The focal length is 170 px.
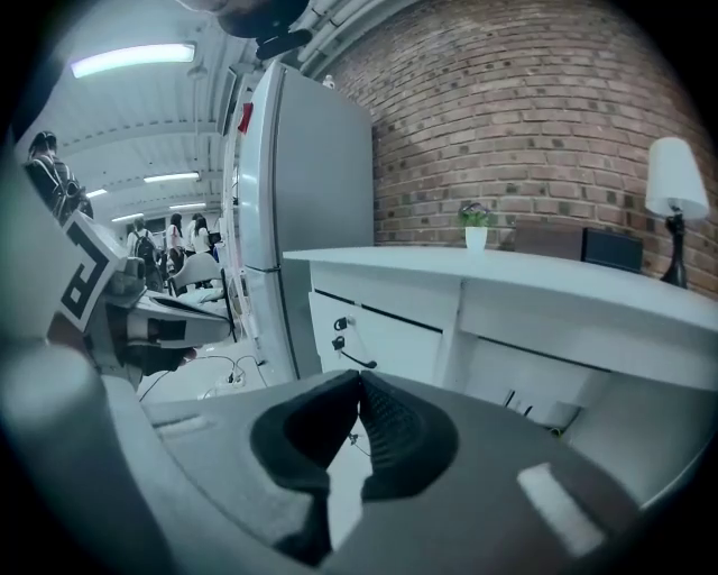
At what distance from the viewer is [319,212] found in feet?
1.963

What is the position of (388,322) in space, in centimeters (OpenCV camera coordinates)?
(3.8, 5.1, 23.1)

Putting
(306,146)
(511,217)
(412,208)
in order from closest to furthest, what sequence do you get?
1. (511,217)
2. (306,146)
3. (412,208)

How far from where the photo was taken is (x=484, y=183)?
0.494 m

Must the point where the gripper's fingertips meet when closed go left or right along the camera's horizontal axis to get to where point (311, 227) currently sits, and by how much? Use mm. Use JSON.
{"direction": "left", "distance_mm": 173}

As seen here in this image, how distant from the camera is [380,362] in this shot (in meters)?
0.255

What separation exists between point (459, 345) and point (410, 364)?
7.1cm

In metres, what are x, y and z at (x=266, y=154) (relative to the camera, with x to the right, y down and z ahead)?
(-0.297, -0.413, 0.417)

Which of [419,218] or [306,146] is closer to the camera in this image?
[306,146]

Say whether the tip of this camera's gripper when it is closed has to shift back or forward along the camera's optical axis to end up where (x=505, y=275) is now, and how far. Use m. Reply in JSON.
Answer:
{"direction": "back", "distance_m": 0.023}

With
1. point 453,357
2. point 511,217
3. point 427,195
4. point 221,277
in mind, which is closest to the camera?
point 453,357

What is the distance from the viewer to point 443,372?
0.627ft

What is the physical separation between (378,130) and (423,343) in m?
1.068

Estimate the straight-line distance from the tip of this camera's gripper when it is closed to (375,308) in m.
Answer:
0.154

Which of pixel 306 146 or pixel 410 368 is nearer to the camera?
pixel 410 368

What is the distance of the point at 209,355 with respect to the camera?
40.52 inches

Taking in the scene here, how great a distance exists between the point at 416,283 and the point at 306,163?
60.1 cm

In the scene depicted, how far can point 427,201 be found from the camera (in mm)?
668

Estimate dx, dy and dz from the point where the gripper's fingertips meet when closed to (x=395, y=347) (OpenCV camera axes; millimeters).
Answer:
(55, 34, 123)

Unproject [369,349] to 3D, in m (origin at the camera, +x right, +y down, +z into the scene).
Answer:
(0.014, 0.104, 0.267)

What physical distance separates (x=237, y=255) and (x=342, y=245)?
0.639m

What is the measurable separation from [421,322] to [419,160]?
0.777m

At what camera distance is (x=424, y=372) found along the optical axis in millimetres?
203

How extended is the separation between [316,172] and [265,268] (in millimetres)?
398

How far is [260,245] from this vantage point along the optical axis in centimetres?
47.3

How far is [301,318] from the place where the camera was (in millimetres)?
613

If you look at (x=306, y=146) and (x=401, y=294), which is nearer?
(x=401, y=294)
